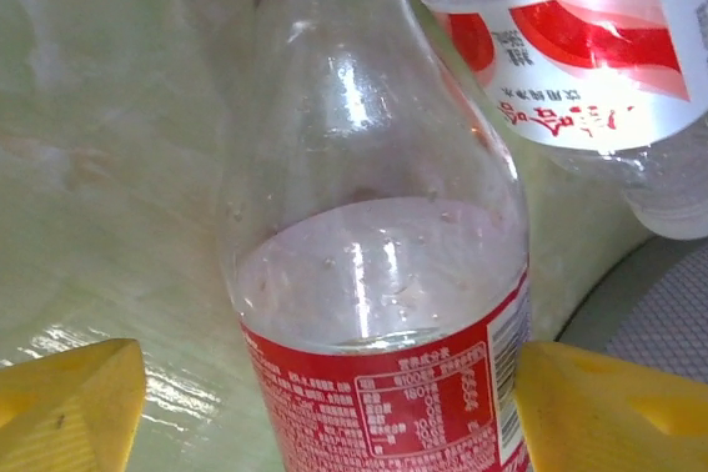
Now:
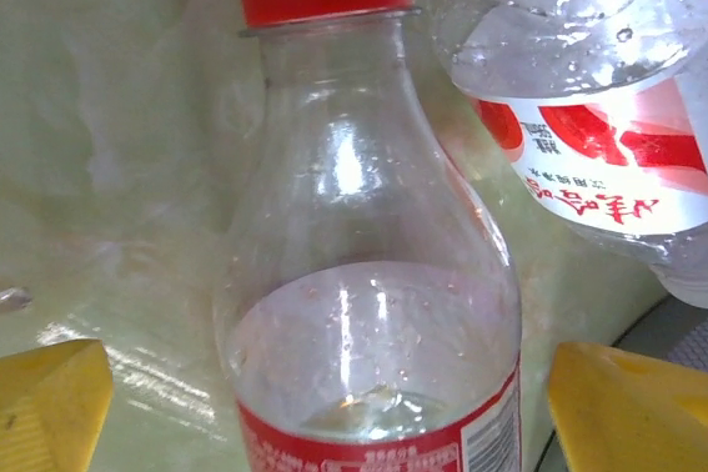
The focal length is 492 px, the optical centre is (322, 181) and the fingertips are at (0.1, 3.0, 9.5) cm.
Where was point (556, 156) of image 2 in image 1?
[529, 68]
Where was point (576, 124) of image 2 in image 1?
[548, 24]
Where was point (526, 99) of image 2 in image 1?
[496, 2]
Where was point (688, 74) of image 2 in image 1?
out of view
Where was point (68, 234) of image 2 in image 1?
[7, 136]
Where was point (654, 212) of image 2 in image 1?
[629, 122]
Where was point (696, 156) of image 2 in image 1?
[669, 53]
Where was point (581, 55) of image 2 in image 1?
out of view
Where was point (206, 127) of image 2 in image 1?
[163, 25]
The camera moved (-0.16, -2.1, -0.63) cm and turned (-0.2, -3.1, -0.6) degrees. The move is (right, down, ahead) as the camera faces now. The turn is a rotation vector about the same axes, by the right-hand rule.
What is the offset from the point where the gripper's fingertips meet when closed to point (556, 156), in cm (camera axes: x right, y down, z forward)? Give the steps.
Match in image 1: (529, 68)
Lens distortion: small
Without the rotation = (529, 68) rotated by (0.2, 3.1, 0.6) degrees = (563, 66)
Parallax in y = 66 − 156 = -90 px
Pixels from centre = 66 − 181 = -115 px
Depth = (focal length × move down − pixels from centre × move ahead) / parallax = (492 × (-2.1) − (-115) × (-0.63)) / (-90) = (-1033.2 − 72.45) / (-90) = -1105.65 / (-90) = 12.3 cm
Right of the camera = (x − centre x) × depth / focal length = (556 − 322) × 12.3 / 492 = 5.9 cm
Down from the camera = (y − centre y) × depth / focal length = (156 − 181) × 12.3 / 492 = -0.6 cm
From the fingertips = (right, down, depth) − fingertips = (5.9, -0.6, 12.3) − (0.1, 3.0, 9.5) = (5.8, -3.6, 2.8) cm
Between the fingers? no
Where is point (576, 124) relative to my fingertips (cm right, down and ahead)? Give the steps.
Match in image 1: (548, 24)
Lens distortion: small
Without the rotation = (548, 24) rotated by (0.2, 3.1, 0.6) degrees = (583, 20)
Parallax in y = 20 − 124 = -104 px
Pixels from centre = 20 − 181 = -161 px
Depth = (focal length × move down − pixels from centre × move ahead) / parallax = (492 × (-2.1) − (-161) × (-0.63)) / (-104) = (-1033.2 − 101.43) / (-104) = -1134.63 / (-104) = 10.9 cm
Right of the camera = (x − centre x) × depth / focal length = (576 − 322) × 10.9 / 492 = 5.6 cm
Down from the camera = (y − centre y) × depth / focal length = (124 − 181) × 10.9 / 492 = -1.3 cm
From the fingertips = (right, down, depth) − fingertips = (5.6, -1.3, 10.9) − (0.1, 3.0, 9.5) = (5.5, -4.3, 1.4) cm
Between the fingers? no
